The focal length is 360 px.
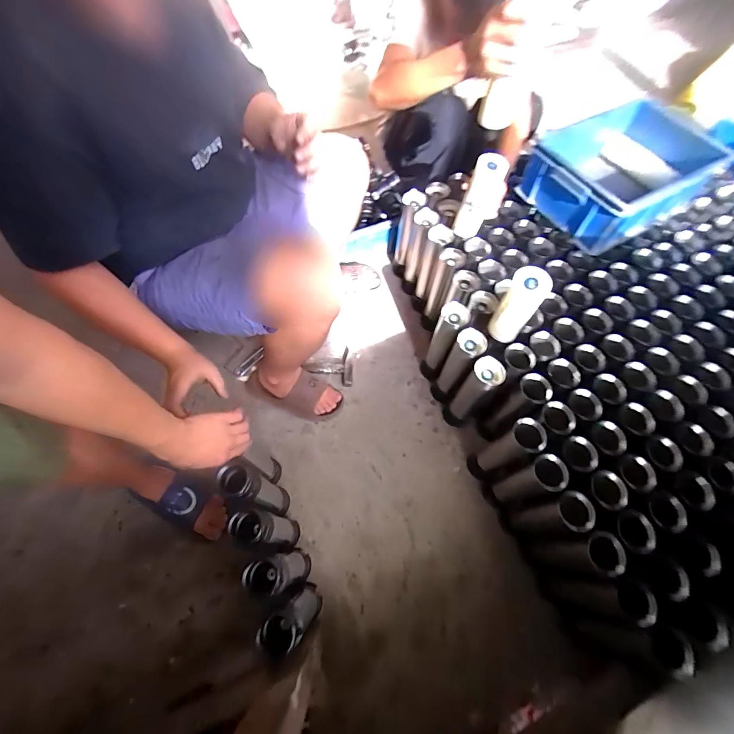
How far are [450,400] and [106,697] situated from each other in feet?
3.238

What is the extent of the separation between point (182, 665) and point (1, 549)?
52.9 centimetres

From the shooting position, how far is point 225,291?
63.6cm

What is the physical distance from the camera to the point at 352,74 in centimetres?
174.2

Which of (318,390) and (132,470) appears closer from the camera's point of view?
(132,470)

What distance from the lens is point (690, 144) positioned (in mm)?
1011

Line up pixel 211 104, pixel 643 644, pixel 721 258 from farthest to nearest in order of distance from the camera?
pixel 721 258 > pixel 211 104 > pixel 643 644

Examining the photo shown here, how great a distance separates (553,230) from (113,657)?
1.450 m

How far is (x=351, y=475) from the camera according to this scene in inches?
38.20

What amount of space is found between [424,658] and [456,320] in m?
0.746

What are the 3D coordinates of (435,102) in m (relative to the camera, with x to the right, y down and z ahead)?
(0.194, -0.750, 1.032)

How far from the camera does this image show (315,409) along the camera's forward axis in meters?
1.001

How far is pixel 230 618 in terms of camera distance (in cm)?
82.4

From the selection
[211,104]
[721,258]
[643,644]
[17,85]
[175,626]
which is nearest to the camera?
[17,85]

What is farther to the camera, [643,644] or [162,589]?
[162,589]

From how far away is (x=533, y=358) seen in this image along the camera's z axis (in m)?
0.780

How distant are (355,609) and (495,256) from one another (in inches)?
36.51

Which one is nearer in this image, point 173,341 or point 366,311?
point 173,341

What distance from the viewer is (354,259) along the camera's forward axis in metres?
1.226

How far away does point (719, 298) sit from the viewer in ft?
2.948

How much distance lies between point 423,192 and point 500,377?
579 millimetres

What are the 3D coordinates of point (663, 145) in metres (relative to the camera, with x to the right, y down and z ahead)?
(0.856, -0.640, 1.050)

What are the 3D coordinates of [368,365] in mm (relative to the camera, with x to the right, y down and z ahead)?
(4, -6, 1102)
